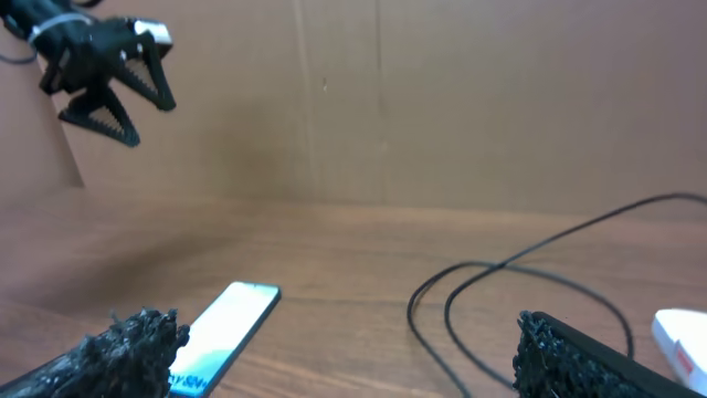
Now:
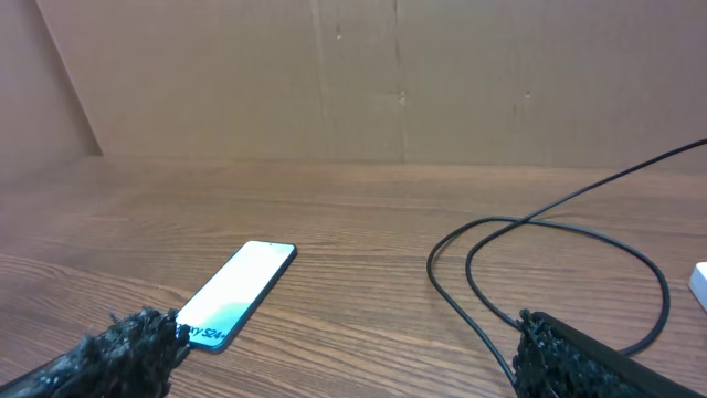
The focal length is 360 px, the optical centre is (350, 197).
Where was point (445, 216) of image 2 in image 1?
[425, 260]
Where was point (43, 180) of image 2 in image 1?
[20, 214]
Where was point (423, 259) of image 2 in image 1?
[404, 304]
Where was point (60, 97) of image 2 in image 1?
[44, 130]
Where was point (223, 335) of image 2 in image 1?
[205, 383]
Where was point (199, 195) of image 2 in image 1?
[183, 233]
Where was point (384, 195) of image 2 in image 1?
[367, 237]
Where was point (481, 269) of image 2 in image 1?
[459, 315]
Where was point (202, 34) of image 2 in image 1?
[194, 77]
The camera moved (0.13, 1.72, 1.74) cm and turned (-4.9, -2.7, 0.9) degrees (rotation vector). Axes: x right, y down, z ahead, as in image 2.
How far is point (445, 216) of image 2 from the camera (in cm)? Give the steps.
In image 1: (425, 260)
Lens distortion: small
Without the rotation = (425, 260) rotated by (4.9, 2.7, -0.9) degrees = (443, 228)
Disparity in y = 228 - 216 = 12 px
Pixels from centre = 228 - 197 = 31 px
Depth = (focal length × move down - pixels from centre × move ahead) / disparity = (360 × 1.72 - 31 × 1.74) / 12 = (619.2 - 53.94) / 12 = 565.26 / 12 = 47.1 cm
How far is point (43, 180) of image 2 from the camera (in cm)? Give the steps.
In image 1: (20, 214)
Lens distortion: small
Without the rotation = (20, 214) rotated by (4.9, 2.7, -0.9) degrees = (50, 188)
Disparity in y = 188 - 180 = 8 px, too small to triangulate
Depth by eye ≈ 83.0 cm
